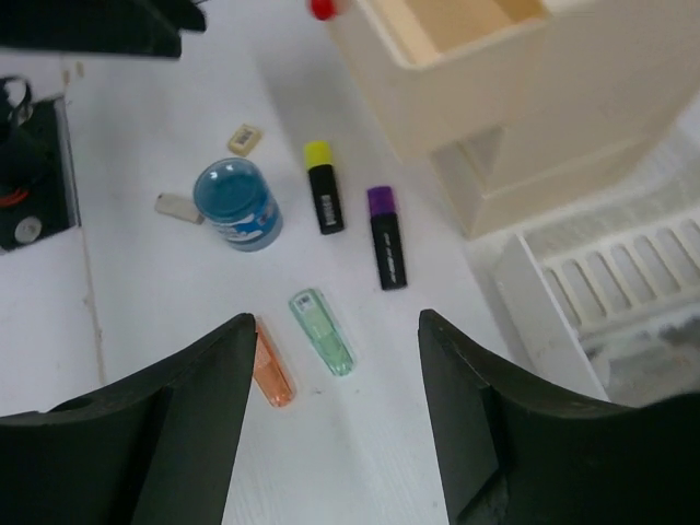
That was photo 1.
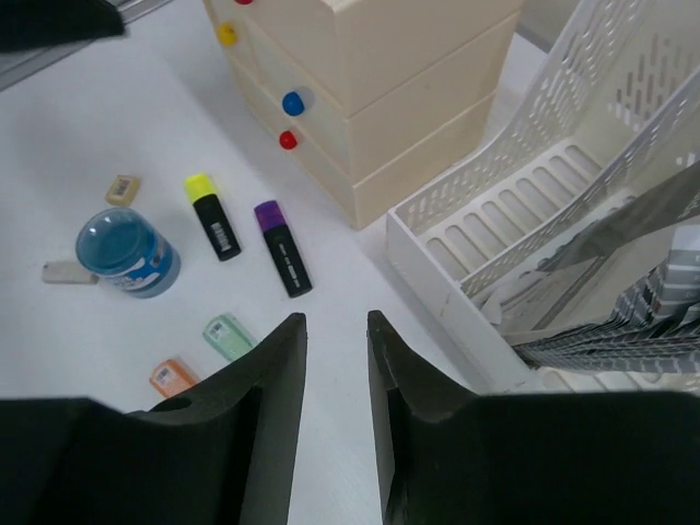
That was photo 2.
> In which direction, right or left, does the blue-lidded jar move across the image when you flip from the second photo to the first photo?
Right
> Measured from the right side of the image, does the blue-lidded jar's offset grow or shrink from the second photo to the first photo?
Shrink
